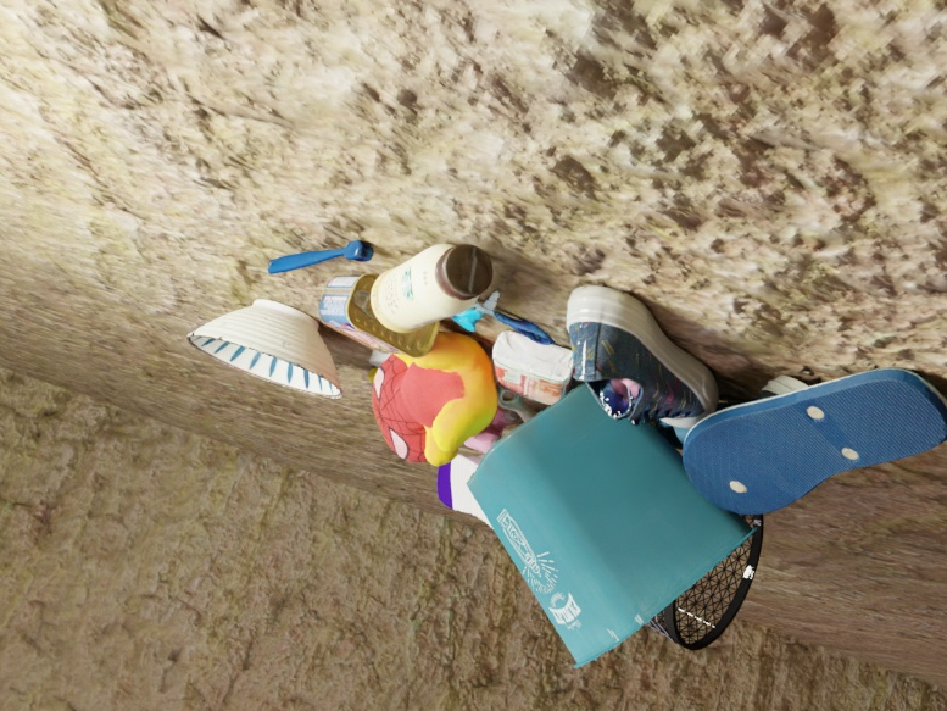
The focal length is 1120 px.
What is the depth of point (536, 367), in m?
1.084
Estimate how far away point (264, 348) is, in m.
1.227
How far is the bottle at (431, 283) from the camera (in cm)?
89.8
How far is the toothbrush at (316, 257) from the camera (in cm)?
100.0
